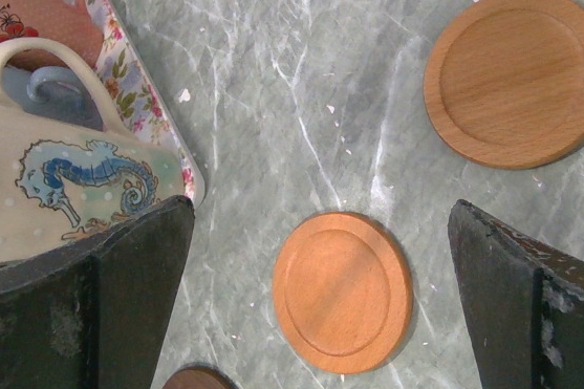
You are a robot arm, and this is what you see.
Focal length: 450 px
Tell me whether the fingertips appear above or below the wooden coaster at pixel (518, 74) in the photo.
below

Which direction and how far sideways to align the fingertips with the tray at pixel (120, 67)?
18.7 centimetres left

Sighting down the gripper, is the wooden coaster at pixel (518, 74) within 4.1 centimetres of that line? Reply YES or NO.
NO

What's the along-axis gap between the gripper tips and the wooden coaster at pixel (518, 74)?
~9.0 centimetres

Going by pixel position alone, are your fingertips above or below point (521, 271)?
above

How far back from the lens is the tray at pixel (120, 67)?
~39.7 centimetres

